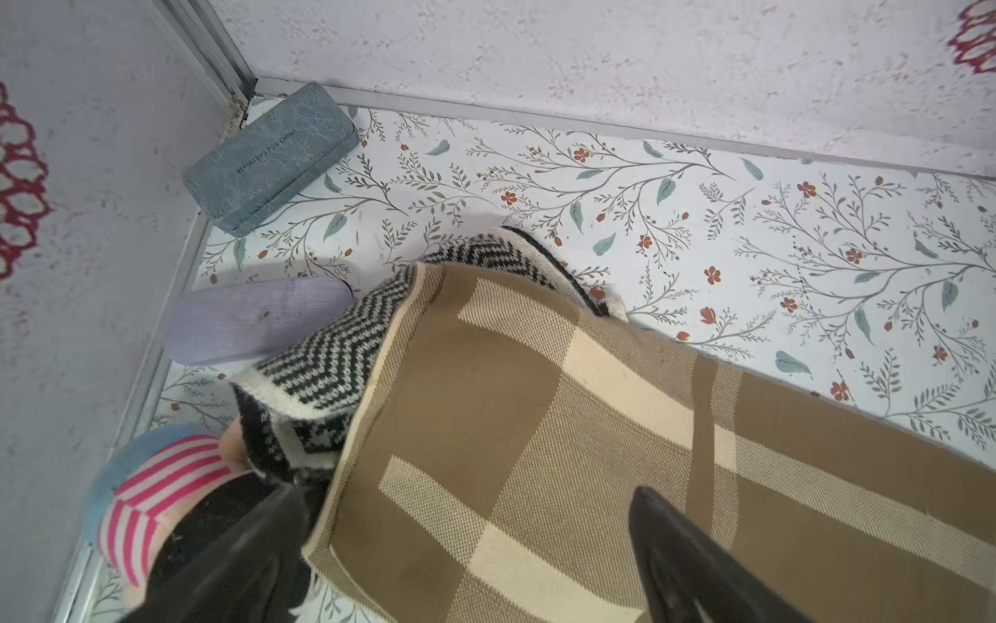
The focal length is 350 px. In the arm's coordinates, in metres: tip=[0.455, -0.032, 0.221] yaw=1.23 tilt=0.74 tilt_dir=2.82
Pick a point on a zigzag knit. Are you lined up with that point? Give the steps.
Zigzag knit: at (334, 344)
Where the gripper would land if it went straight down: (481, 442)
Error right in the image ≈ -0.095 m
Error up in the image ≈ 0.063 m
Image right, in the arm's axes = (cos(yaw), sin(yaw)) = (cos(1.23), sin(1.23)) = (0.334, 0.942)
Image up, in the arm's axes = (-sin(yaw), cos(yaw)) = (-0.942, 0.334)
Move = error right × image right + error up × image up = -0.095 × (0.334, 0.942) + 0.063 × (-0.942, 0.334) = (-0.091, -0.068) m
New position = tip + move = (0.455, -0.032) + (-0.091, -0.068) = (0.364, -0.100) m
Length of the move = √((-0.091)² + (-0.068)²) = 0.114 m
Lined up (within 0.02 m)? 0.114 ≥ 0.02, so no
